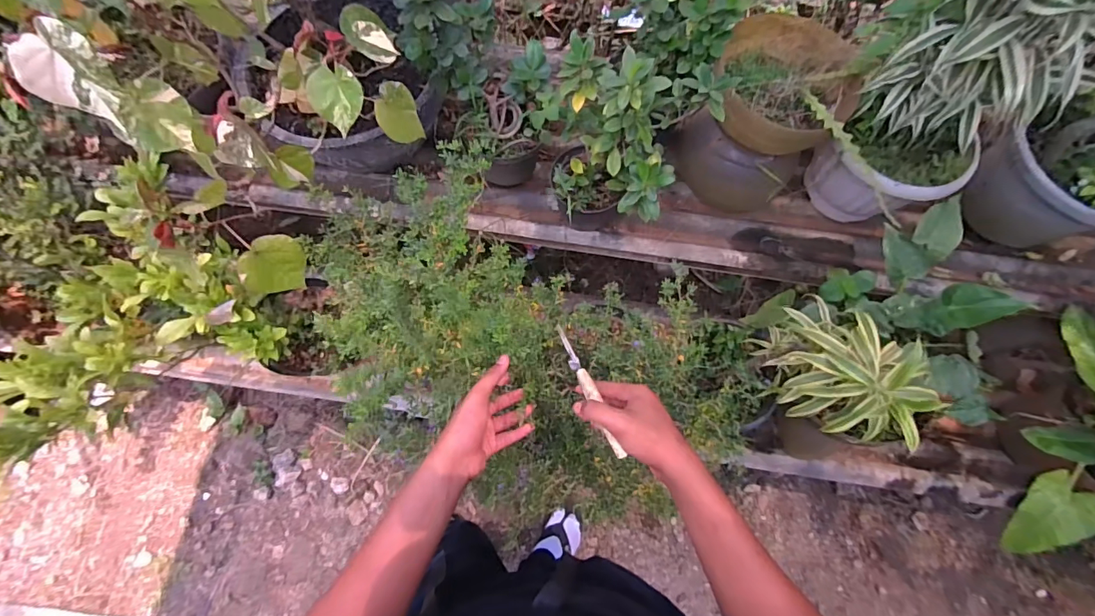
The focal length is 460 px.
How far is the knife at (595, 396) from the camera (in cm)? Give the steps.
Opposite edges: (558, 325), (622, 459)
True size parallel to the image plane ~ 16.7 cm
Size in the image = sqrt((622 - 558)**2 + (459 - 325)**2) = 148 px
Distance = focal length * true size / size in the image = 460 * 16.7 / 148 = 51.9 cm
